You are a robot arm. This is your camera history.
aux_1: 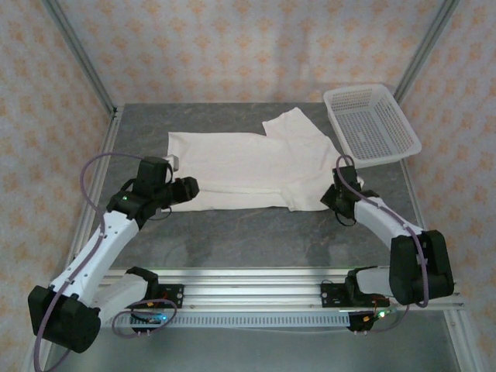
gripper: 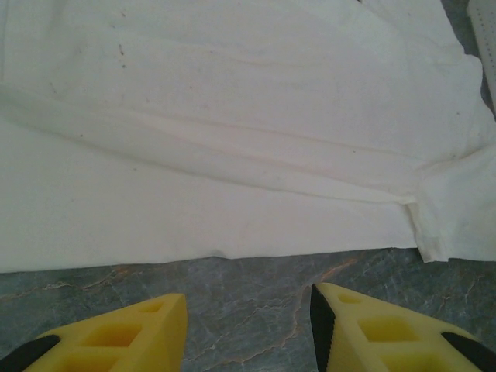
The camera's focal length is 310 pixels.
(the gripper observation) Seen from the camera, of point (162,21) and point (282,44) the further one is point (282,44).
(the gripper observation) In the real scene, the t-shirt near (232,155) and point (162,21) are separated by 13.8 cm, point to point.
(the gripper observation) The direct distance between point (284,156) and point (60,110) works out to 19.8 cm.
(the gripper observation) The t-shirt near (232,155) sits 28.5 cm from the camera.
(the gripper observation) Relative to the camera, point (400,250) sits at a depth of 36.0 cm.
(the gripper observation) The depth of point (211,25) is 29.8 cm.
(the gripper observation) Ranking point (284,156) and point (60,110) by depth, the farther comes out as point (284,156).
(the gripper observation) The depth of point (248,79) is 30.6 cm.
